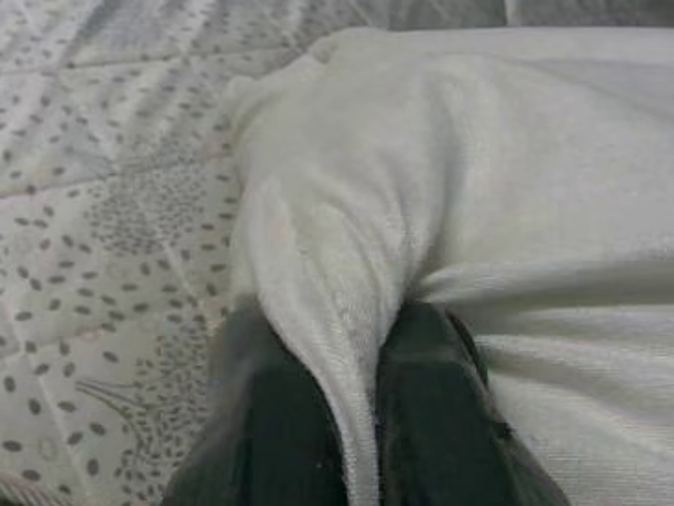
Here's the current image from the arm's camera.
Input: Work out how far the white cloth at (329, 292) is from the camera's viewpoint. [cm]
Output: 7.8
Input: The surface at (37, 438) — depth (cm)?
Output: 35.8
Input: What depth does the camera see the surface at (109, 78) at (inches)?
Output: 20.3
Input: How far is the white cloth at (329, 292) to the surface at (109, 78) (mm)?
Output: 481
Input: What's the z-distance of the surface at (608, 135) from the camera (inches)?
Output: 4.8
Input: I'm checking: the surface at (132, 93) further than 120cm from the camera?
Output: no
